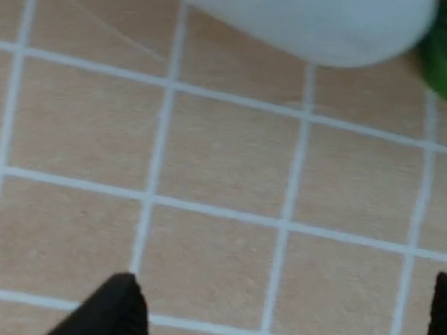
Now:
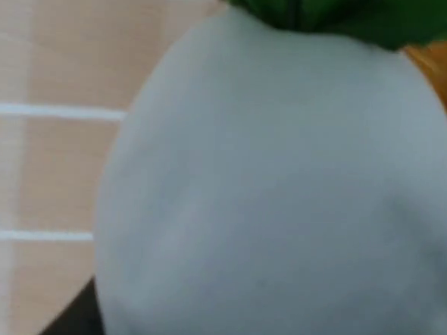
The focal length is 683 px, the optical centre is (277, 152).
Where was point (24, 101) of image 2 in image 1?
out of view
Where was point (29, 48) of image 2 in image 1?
out of view
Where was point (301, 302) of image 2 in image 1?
out of view
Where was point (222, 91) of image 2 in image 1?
out of view
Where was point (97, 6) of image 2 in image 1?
out of view
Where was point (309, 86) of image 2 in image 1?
out of view
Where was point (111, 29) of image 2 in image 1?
out of view
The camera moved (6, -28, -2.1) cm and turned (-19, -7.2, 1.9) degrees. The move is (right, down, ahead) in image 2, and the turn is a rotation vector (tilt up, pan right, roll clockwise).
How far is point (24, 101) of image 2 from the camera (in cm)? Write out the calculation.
In image 1: out of view, so can't triangulate
Depth by eye ≈ 20.3 cm
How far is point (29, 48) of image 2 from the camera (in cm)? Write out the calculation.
In image 1: out of view, so can't triangulate
Depth by eye ≈ 20.0 cm
